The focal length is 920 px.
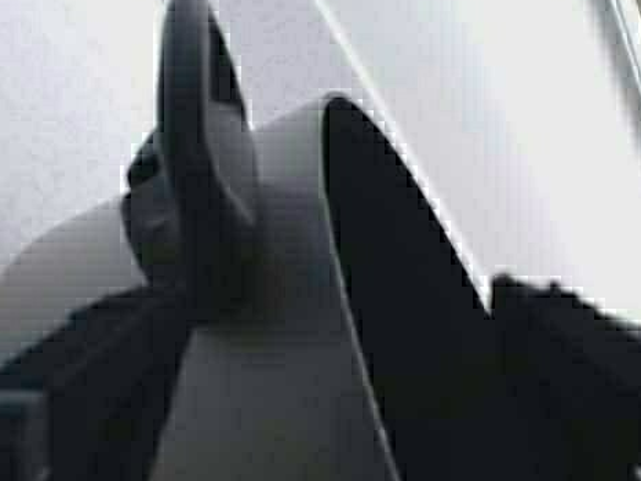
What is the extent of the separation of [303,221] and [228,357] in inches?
1.58

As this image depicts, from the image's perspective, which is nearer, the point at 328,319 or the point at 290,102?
the point at 328,319

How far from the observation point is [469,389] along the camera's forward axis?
449 mm

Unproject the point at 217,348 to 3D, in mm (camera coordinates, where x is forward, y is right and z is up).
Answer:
(225, -25, -26)

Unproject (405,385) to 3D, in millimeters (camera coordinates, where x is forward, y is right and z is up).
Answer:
(439, 41, -70)

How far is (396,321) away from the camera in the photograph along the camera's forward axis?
42.9 centimetres

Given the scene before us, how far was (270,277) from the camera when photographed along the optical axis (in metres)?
0.229

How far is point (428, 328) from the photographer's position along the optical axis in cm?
43.6

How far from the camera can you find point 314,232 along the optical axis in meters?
0.232

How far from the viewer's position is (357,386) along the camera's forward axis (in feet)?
0.708

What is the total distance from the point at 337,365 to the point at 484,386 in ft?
0.810

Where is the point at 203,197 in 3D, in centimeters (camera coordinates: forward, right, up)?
(19.0, -2.4, 0.9)

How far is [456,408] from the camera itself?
445 mm

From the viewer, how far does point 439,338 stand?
0.439m

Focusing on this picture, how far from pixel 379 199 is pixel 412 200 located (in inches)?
0.70

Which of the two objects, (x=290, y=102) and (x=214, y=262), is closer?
(x=214, y=262)

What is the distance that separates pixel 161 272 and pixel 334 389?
49 mm

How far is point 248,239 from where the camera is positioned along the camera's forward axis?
0.218 metres

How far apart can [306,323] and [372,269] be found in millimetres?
191
